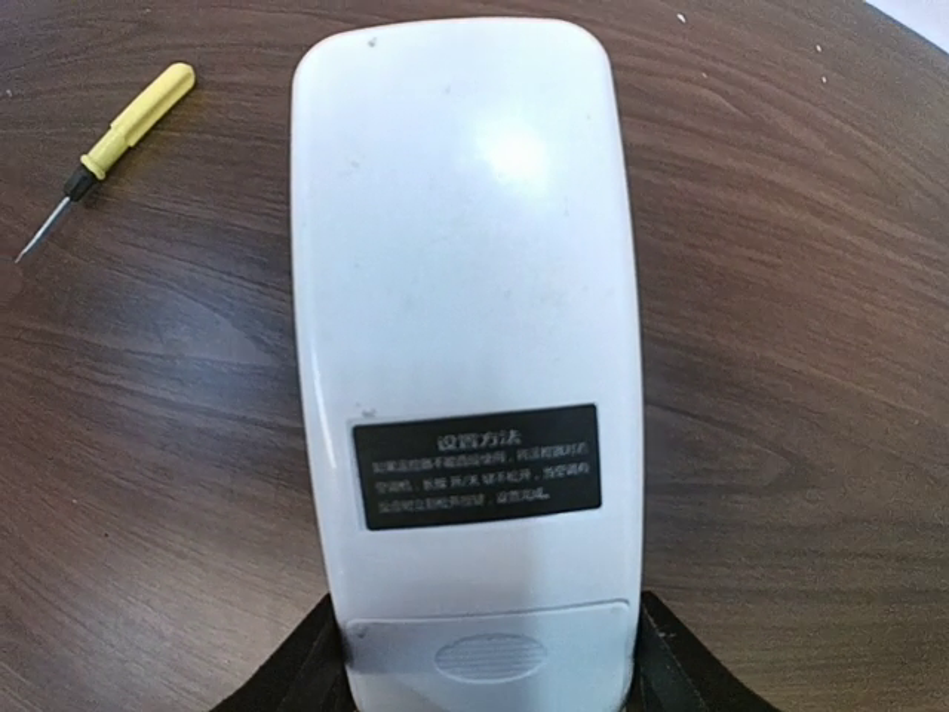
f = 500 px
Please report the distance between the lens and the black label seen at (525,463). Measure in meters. 0.073 m
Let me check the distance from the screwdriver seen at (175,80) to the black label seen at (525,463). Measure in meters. 0.284 m
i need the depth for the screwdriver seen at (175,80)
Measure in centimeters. 21.7 cm
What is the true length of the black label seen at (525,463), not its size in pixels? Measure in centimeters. 3.6 cm
